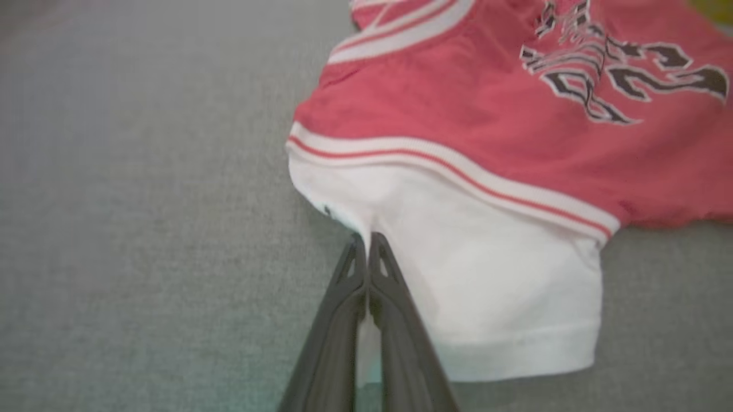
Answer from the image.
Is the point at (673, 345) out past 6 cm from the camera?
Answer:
Yes
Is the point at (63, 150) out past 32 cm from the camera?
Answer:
No
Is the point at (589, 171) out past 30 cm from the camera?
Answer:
No
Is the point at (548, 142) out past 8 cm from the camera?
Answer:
Yes
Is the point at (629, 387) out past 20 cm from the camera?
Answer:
No
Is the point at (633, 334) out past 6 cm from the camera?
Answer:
Yes
